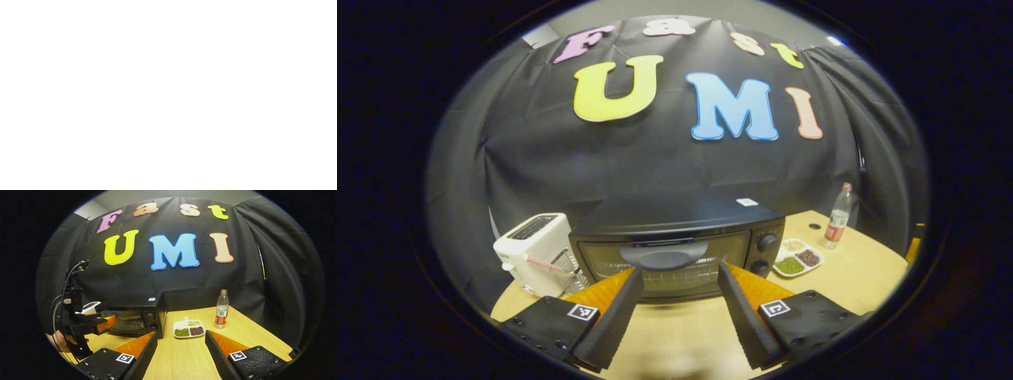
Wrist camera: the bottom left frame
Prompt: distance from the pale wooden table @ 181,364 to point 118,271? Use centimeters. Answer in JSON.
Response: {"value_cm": 75}

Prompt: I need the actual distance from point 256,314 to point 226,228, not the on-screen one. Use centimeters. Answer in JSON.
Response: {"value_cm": 93}

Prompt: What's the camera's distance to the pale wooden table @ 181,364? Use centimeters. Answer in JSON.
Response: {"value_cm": 22}

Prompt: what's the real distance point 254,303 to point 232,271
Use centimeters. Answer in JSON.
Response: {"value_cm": 39}

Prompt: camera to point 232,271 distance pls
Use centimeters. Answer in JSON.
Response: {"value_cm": 64}

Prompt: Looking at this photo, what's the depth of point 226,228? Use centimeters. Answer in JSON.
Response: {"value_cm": 62}

